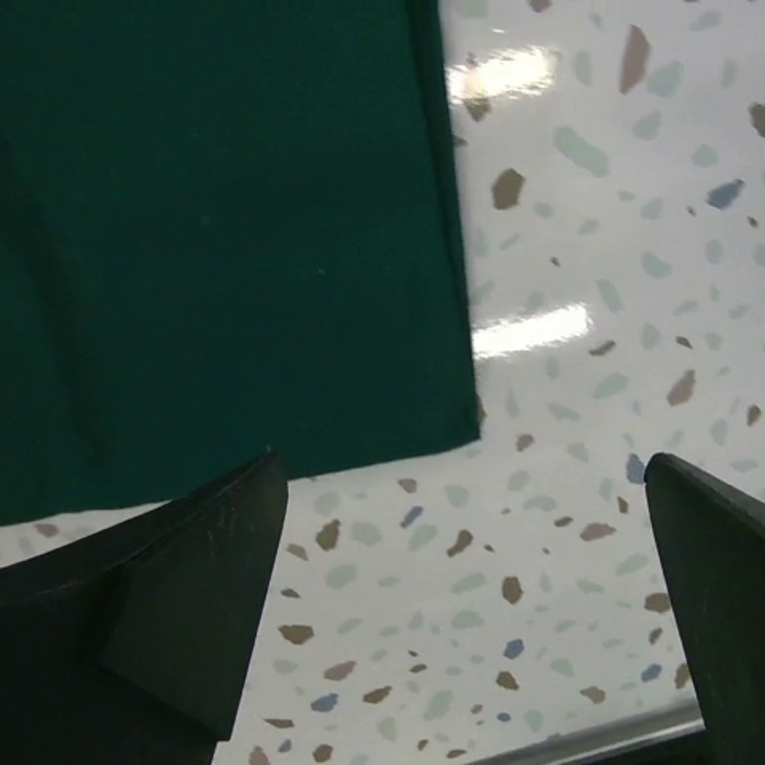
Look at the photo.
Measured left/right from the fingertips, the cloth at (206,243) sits 0.117 m to the left.
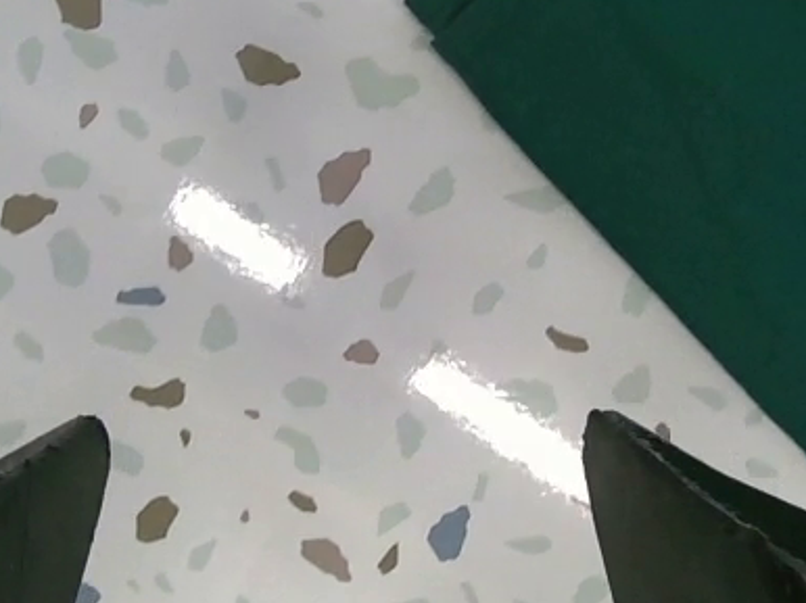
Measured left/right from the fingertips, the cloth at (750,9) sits 0.110 m to the right.
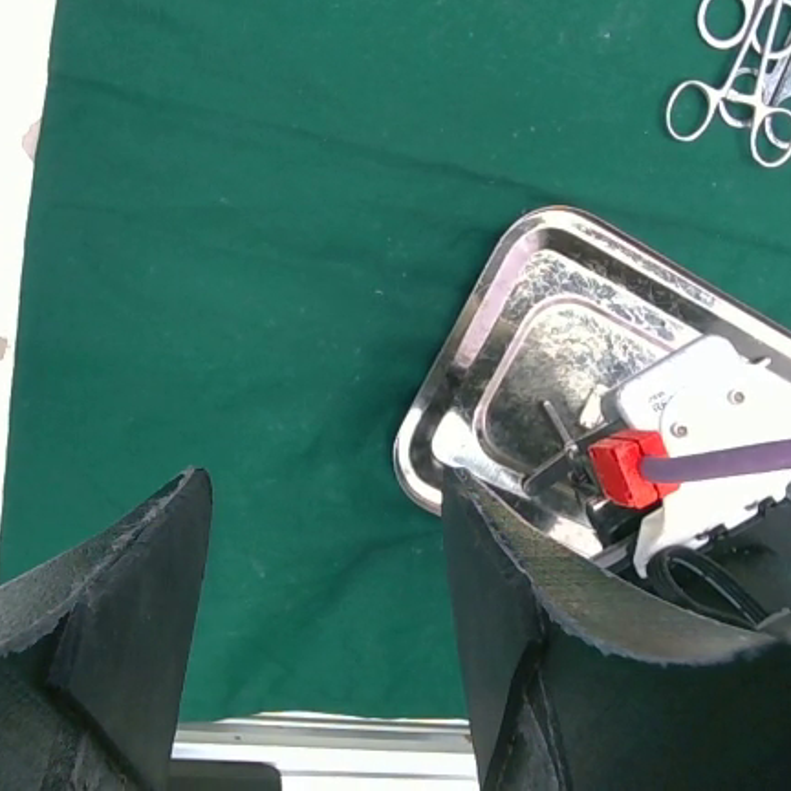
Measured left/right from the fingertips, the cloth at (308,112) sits 0.017 m to the left.
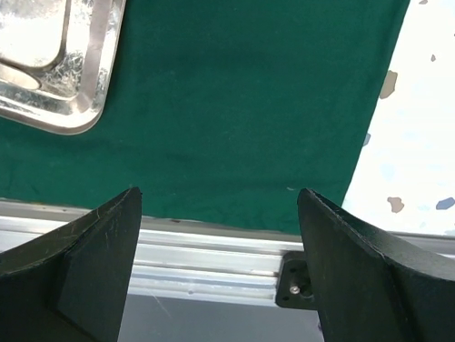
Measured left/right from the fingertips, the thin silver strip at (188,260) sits 0.031 m to the left.
